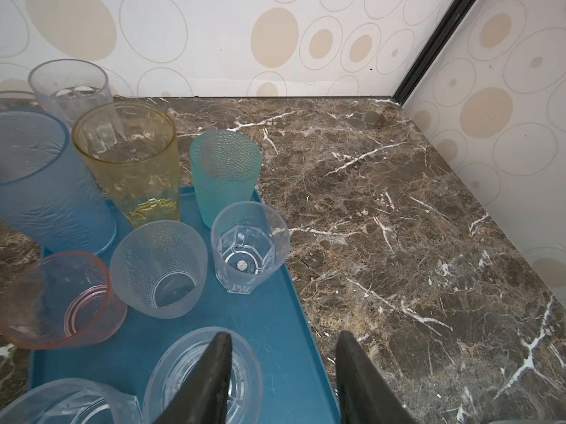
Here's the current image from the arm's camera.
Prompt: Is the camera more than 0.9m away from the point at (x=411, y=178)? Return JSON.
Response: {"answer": false}

